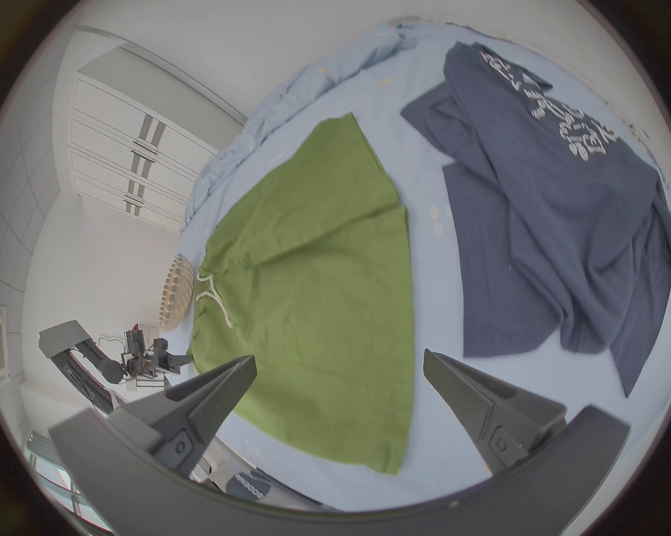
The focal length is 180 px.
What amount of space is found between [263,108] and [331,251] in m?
0.800

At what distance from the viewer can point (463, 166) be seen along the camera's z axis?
150 millimetres

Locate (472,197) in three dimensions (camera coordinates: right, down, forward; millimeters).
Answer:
(133, -69, 142)

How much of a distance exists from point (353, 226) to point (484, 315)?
15.0 centimetres

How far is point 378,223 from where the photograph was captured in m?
0.180

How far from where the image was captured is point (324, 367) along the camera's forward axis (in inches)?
6.94

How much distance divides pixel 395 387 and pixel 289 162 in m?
0.373

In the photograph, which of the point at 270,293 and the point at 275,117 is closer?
the point at 270,293

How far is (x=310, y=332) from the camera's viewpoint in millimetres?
199

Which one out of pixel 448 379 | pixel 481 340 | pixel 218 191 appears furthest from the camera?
pixel 218 191

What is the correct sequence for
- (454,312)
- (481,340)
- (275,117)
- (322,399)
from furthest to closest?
(275,117)
(322,399)
(454,312)
(481,340)

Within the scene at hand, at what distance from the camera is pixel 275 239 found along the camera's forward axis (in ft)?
0.778

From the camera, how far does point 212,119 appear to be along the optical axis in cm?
100.7

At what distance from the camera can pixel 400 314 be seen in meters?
0.151

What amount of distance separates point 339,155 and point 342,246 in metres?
0.165

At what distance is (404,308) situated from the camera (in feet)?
0.494

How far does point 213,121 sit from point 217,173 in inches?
34.09

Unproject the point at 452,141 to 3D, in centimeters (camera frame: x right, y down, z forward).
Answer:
(13.8, -14.9, 16.1)

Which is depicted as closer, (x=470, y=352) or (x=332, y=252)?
(x=470, y=352)

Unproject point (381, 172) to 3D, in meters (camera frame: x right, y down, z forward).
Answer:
(0.058, -0.119, 0.205)

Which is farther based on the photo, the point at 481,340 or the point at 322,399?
the point at 322,399

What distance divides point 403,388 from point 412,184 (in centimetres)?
20.7

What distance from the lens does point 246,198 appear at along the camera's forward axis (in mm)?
391
